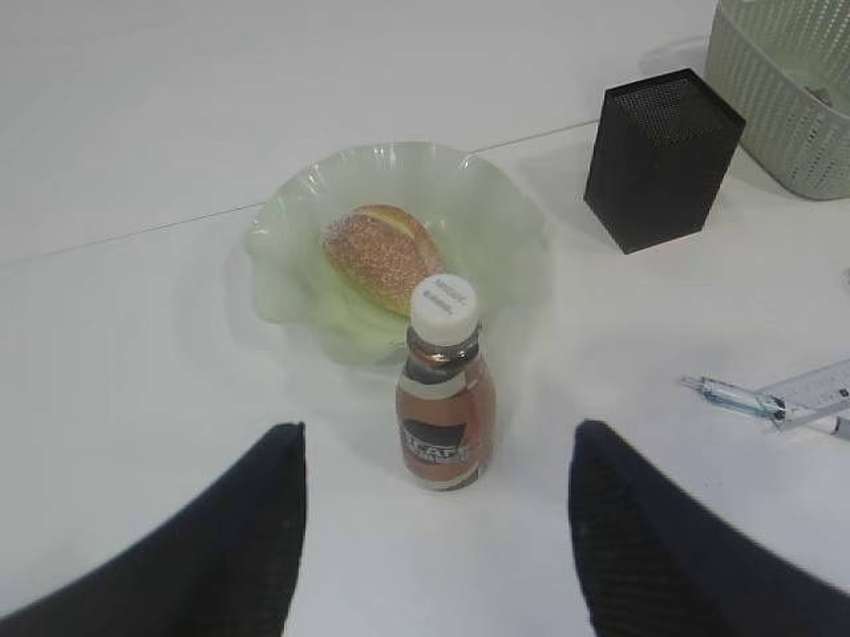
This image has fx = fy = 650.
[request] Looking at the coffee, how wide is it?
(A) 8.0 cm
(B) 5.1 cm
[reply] B
